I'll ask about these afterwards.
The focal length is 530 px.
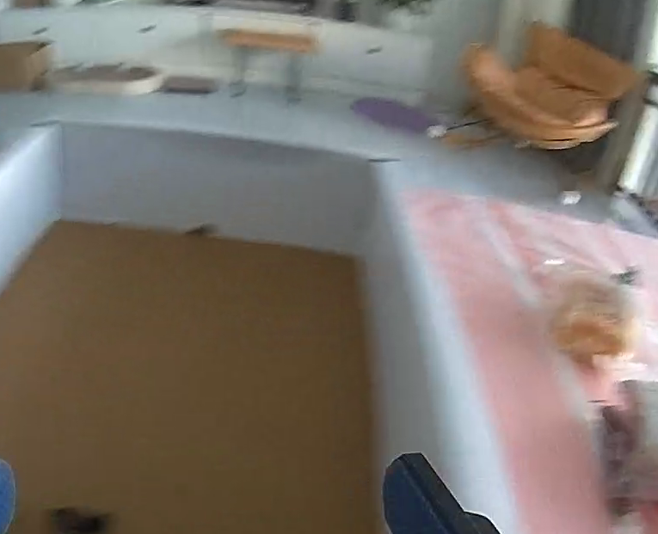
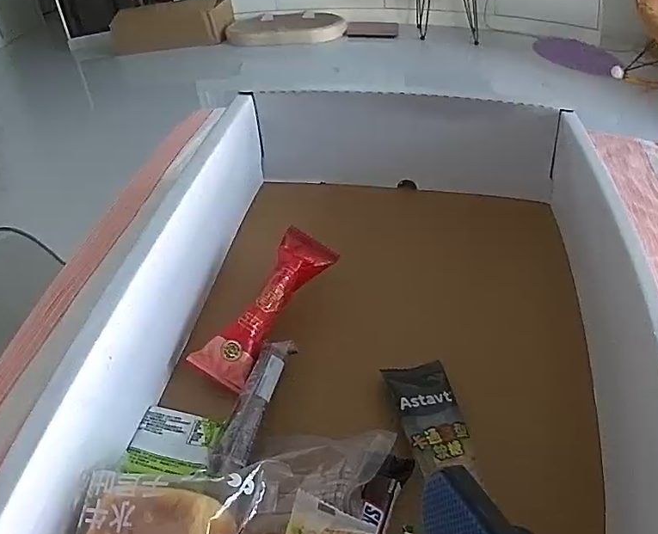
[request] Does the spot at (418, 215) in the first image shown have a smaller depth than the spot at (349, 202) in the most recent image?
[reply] no
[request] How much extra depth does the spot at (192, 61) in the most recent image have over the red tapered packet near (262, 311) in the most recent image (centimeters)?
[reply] 211.8
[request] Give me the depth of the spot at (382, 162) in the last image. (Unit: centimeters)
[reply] 50.2
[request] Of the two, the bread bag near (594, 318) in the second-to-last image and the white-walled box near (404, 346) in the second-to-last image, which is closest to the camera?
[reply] white-walled box
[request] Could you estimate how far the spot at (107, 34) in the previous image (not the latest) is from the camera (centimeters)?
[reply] 240.7
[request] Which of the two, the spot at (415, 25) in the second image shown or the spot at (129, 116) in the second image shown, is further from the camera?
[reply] spot at (415, 25) in the second image shown
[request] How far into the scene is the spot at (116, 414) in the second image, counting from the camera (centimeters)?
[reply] 26.2
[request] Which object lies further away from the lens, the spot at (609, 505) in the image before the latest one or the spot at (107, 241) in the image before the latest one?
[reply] spot at (107, 241) in the image before the latest one
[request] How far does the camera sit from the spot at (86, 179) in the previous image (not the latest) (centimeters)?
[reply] 40.6
